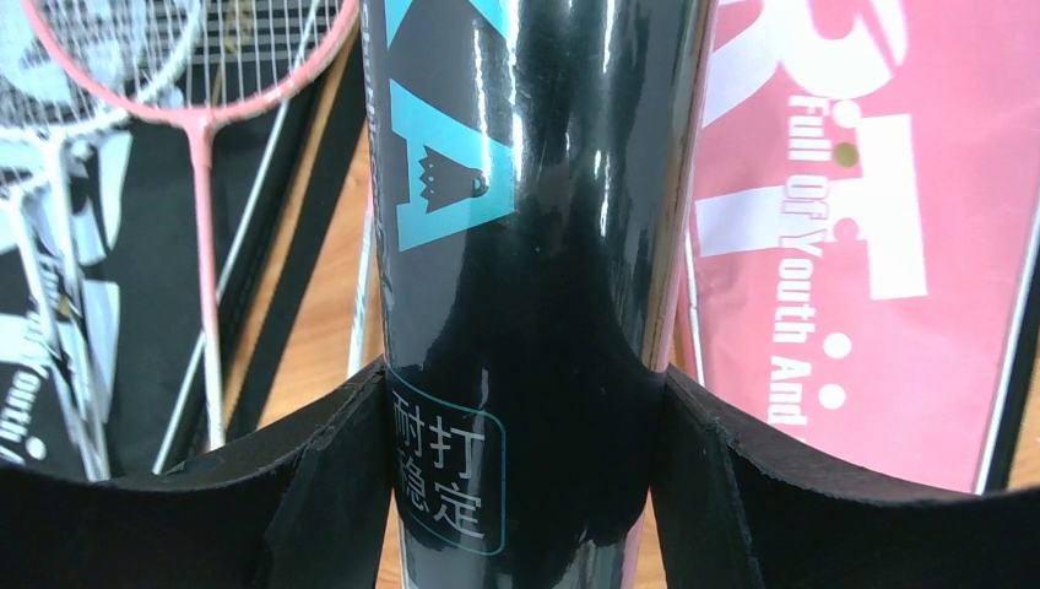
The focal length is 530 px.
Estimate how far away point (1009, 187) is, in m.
0.23
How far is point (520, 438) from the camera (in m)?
0.09
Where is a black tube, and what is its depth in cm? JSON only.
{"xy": [536, 101], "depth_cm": 7.9}
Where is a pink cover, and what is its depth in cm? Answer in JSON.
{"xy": [868, 172], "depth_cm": 23.6}
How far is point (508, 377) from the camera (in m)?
0.09
